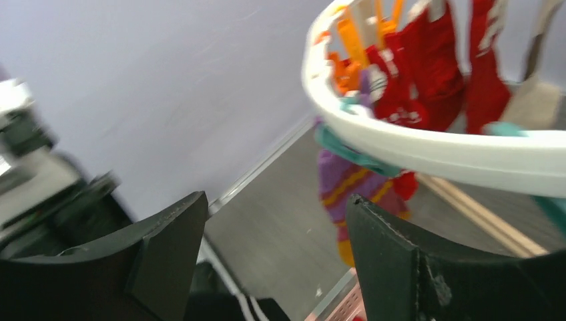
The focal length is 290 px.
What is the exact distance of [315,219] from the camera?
0.59 metres

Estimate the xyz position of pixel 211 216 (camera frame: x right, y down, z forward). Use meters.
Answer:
(-0.169, 0.129, 0.714)

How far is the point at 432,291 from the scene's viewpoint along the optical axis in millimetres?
66

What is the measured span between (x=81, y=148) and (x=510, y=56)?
0.91 m

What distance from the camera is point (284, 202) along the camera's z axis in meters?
0.65

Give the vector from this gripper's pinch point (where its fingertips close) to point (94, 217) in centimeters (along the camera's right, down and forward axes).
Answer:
(-11.5, 1.6, 3.3)

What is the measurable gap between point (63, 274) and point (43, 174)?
148 millimetres

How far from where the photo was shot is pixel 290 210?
63.2 cm

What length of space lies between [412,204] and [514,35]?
0.41 meters

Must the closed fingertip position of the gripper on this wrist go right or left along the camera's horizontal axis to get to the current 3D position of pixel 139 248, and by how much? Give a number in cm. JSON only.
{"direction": "left", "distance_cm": 3.6}

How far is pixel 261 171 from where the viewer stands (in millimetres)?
740

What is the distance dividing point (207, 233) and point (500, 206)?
58.2 cm

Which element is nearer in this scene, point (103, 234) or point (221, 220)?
point (103, 234)

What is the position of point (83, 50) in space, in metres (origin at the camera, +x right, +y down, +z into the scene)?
(-0.342, -0.198, 0.497)

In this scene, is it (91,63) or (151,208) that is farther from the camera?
(151,208)

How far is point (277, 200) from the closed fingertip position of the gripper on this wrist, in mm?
518

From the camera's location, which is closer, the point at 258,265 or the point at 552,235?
the point at 552,235

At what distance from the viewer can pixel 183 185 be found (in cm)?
73.1

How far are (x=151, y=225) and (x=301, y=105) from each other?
77.0 centimetres

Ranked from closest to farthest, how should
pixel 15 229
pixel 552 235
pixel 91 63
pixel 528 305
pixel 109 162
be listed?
pixel 528 305
pixel 15 229
pixel 552 235
pixel 91 63
pixel 109 162

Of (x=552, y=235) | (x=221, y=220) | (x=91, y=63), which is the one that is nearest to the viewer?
(x=552, y=235)

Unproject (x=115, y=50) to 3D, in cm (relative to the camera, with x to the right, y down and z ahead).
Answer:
(-30.1, -20.8, 52.4)

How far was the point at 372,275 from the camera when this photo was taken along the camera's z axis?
10.8 cm

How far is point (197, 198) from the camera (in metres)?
0.14

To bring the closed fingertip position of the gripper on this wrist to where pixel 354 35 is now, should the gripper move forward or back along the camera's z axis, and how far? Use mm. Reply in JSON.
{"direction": "forward", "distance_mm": 96}

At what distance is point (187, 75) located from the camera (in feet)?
2.02

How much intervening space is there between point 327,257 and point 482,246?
9.80 inches
